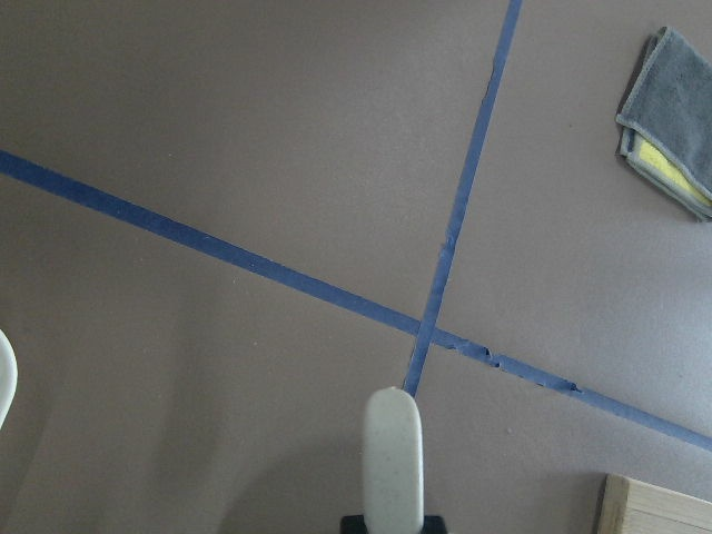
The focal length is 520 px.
What's the z-distance of the point at column 494, row 323 from the camera (m)? Leave out the unit. 0.342
Say the depth of the point at column 691, row 195. (Unit: m) Leave out the unit. 0.424
What depth would a depth sensor at the camera report for the point at column 616, row 307 (m)? Leave out the unit. 0.391
From this vantage point, how far off is the point at column 676, row 238 (m)? Leave out the unit. 0.427
Distance of the point at column 312, row 427 from the lens (m)? Leave out the unit. 0.284
Depth estimate for the point at column 199, row 481, please. (Unit: m) Leave out the unit. 0.258
Can you measure the point at column 683, row 149 to the point at column 199, row 481 (m)? Leave out the unit. 0.427
